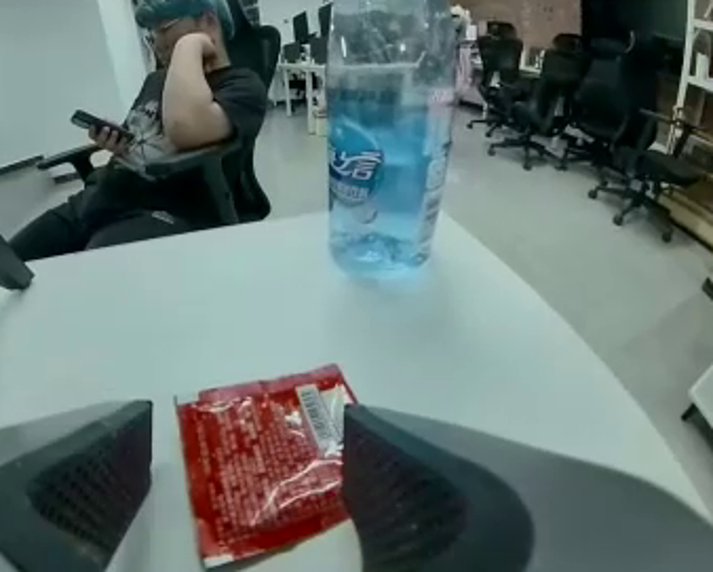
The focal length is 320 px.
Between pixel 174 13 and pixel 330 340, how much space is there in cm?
85.1

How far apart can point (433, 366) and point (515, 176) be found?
109.76 inches

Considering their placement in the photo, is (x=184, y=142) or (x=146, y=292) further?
(x=184, y=142)

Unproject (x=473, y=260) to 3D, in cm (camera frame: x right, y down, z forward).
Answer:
(7.4, -1.5, 20.8)

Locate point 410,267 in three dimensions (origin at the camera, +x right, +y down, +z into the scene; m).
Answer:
(0.030, -0.010, 0.186)

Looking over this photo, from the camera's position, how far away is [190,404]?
106 mm

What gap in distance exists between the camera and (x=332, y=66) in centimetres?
13.5

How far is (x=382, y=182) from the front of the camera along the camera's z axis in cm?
15.2

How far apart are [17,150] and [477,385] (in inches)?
163.79

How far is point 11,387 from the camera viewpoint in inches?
3.84

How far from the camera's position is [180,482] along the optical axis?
9.3 cm

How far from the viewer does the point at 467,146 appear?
300.2 centimetres

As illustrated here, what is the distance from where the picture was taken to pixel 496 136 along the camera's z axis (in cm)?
331.3

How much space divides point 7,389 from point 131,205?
68.7 centimetres

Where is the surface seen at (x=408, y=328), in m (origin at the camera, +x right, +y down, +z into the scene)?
(0.025, 0.020, 0.162)

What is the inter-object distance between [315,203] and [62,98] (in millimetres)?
2796

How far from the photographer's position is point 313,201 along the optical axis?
2040mm

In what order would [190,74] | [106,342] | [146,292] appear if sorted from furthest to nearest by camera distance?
[190,74] → [146,292] → [106,342]

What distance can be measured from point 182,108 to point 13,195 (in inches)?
113.40

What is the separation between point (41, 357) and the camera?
11.5 centimetres

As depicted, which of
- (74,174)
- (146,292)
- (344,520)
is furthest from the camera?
(74,174)

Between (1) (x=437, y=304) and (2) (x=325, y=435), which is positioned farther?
(1) (x=437, y=304)
